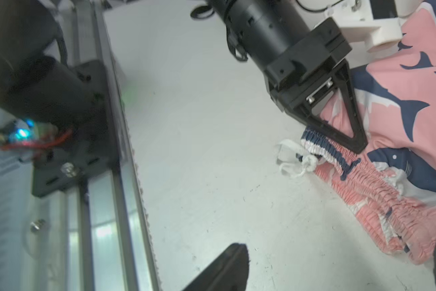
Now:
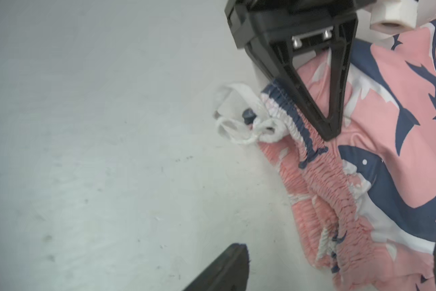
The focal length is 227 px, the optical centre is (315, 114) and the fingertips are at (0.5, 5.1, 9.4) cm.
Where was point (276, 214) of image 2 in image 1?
[339, 216]
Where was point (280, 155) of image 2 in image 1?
[330, 174]
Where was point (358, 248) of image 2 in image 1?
[411, 217]
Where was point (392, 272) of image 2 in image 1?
out of view
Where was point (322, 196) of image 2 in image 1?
[364, 194]
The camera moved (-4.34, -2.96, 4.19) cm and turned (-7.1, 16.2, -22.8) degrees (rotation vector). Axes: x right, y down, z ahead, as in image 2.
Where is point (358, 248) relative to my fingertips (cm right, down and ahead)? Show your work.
In image 1: (411, 217)
Lens distortion: small
With the camera's turn undone = (411, 217) rotated by (7.1, -16.2, 22.8) degrees = (304, 195)
Disparity in x = 304 - 358 = -54 px
Pixels from centre = 304 - 315 = -11 px
Depth = (focal length * move right - pixels from centre * move ahead) / disparity = (227 * (-4.34) - (-11) * 4.19) / (-54) = (-985.18 - (-46.09)) / (-54) = -939.09 / (-54) = 17.4 cm
Right of the camera ~ 3.3 cm
Down from the camera ~ 9.5 cm
From the fingertips = (right, down, depth) - fingertips = (3.3, 9.5, 17.4) - (0.5, 5.1, 9.4) = (2.8, 4.4, 8.0) cm
Would the fingertips close on that exact spot? no
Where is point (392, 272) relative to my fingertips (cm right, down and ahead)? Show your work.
In image 1: out of view, so can't triangulate
Estimated depth ~ 17.3 cm
Right of the camera ~ 5.8 cm
Down from the camera ~ 11.2 cm
From the fingertips = (right, down, depth) - fingertips = (5.8, 11.2, 17.3) - (0.5, 5.1, 9.4) = (5.3, 6.1, 7.9) cm
Would the fingertips close on that exact spot? no
